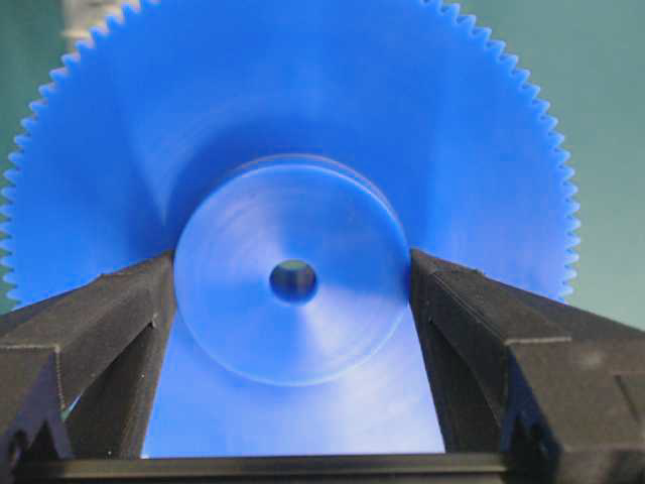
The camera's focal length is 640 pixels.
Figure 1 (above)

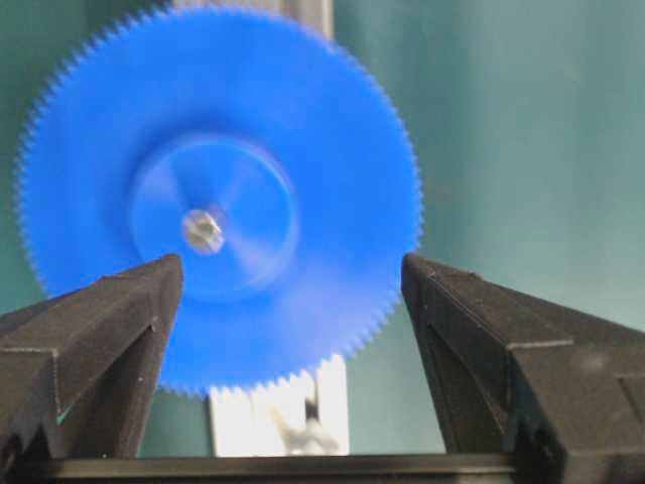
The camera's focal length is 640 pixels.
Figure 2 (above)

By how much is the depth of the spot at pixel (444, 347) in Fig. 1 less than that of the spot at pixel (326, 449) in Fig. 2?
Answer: 156 mm
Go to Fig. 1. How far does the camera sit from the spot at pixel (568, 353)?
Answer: 93 mm
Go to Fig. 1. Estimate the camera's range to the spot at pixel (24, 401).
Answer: 90 mm
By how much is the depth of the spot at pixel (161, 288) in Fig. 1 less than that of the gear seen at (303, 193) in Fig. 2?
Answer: 94 mm
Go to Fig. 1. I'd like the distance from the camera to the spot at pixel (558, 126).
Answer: 307 mm
